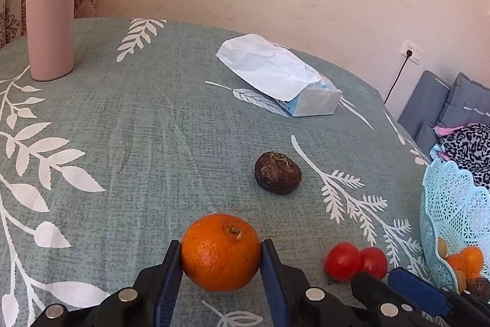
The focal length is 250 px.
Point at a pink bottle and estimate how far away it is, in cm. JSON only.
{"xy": [49, 4], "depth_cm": 18.2}
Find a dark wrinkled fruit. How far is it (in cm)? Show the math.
Position in the image: (277, 173)
Endpoints: (255, 165), (300, 180)
Size in the image = √((300 − 255)² + (180 − 165)²) = 47 px
Real size ≈ 3.9 cm
Distance = focal length × real size / size in the image = 250 × 3.9 / 47 = 20.7 cm
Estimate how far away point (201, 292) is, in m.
0.136
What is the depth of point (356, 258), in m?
0.148
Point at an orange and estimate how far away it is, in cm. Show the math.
Position in the image: (220, 247)
Endpoints: (181, 252), (260, 252)
Size in the image = 260 − 181 = 79 px
Real size ≈ 3.6 cm
Distance = focal length × real size / size in the image = 250 × 3.6 / 79 = 11.4 cm
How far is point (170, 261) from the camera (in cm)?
10.2
